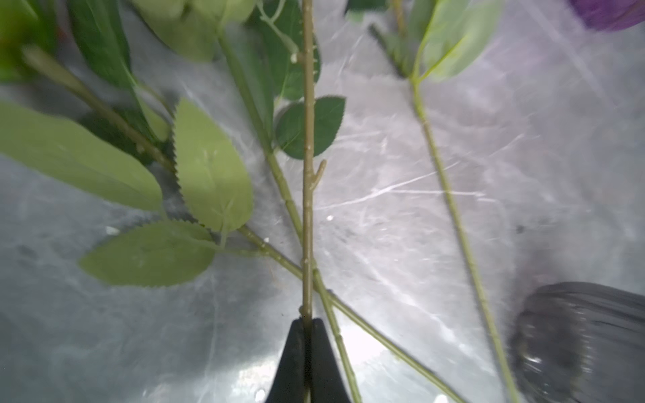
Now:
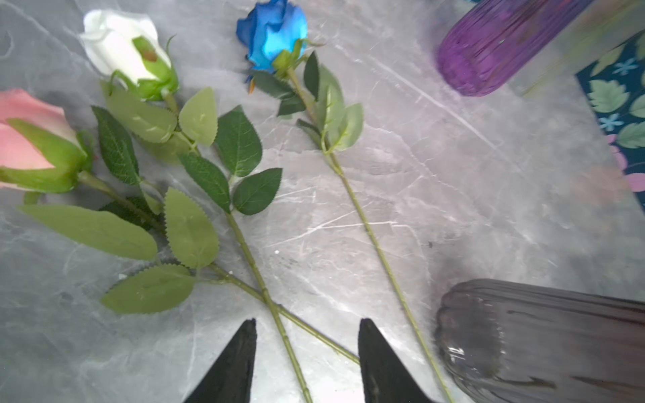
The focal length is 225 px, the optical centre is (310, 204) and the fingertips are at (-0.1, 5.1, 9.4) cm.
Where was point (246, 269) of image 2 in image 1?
[287, 238]
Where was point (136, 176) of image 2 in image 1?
[128, 73]
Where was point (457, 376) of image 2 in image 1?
[530, 392]
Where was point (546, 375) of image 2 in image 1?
out of view
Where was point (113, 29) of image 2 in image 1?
out of view
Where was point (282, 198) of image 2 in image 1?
[342, 142]
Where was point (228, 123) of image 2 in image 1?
[278, 12]
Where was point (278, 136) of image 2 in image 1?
[342, 46]
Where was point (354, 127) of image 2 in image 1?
[472, 42]
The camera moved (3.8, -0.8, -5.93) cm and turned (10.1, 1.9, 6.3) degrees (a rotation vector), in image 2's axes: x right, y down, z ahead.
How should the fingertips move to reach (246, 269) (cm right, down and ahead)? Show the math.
Match in image 1: (287, 238)
Lens distortion: small
With the camera's turn undone = (287, 238) rotated by (-10.1, -1.9, -6.3) degrees = (285, 283)
Disparity in x = 285 − 246 = 39 px
Pixels from centre = 285 − 310 = -25 px
Depth = (focal length × move right − pixels from centre × move ahead) ÷ disparity = (225 × 3.8 − (-25) × (-5.93)) ÷ 39 = (855 − 148.25) ÷ 39 = 706.75 ÷ 39 = 18.1 cm
Right of the camera ≈ -5.1 cm
Down from the camera ≈ 4.9 cm
Offset = (right, down, depth) − fingertips = (-5.1, 4.9, 18.1) − (-0.1, 5.1, 9.4) = (-5.0, -0.2, 8.7) cm
Between the fingers? no
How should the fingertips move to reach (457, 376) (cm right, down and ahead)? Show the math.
Match in image 1: (530, 392)
Lens distortion: small
With the camera's turn undone = (530, 392) rotated by (-10.1, -1.9, -6.3) degrees = (576, 431)
Disparity in x = 576 − 457 = 119 px
Pixels from centre = 576 − 310 = 266 px
Depth = (focal length × move right − pixels from centre × move ahead) ÷ disparity = (225 × 3.8 − 266 × (-5.93)) ÷ 119 = (855 − (-1577.38)) ÷ 119 = 2432.38 ÷ 119 = 20.4 cm
Right of the camera ≈ 13.4 cm
Down from the camera ≈ 14.6 cm
Offset = (right, down, depth) − fingertips = (13.4, 14.6, 20.4) − (-0.1, 5.1, 9.4) = (13.5, 9.5, 11.0) cm
Between the fingers? no
